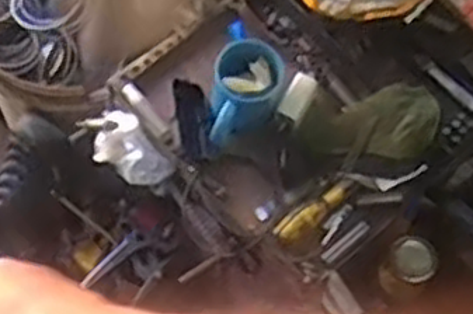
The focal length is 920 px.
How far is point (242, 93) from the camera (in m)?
1.091
